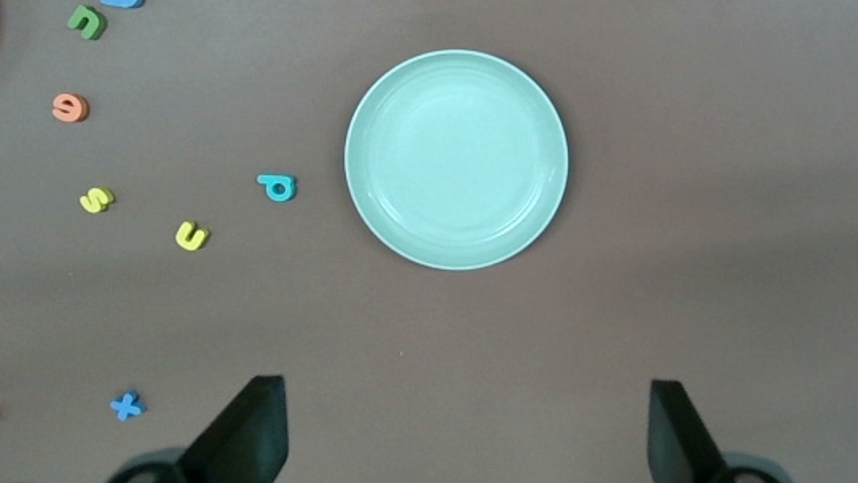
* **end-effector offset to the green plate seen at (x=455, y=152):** 4.0 centimetres left, then 2.8 centimetres up, then 41.4 centimetres forward
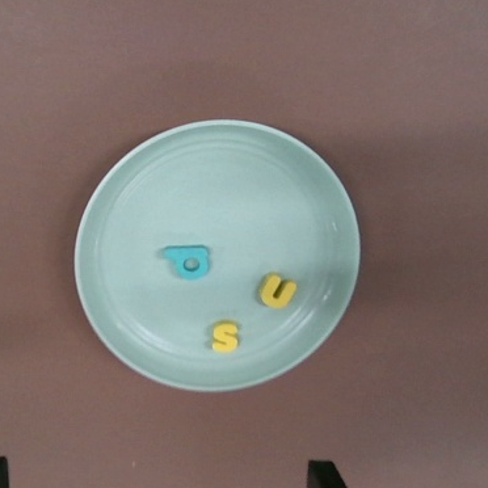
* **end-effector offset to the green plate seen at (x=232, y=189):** 3.8 centimetres right, then 10.5 centimetres up, then 20.6 centimetres forward
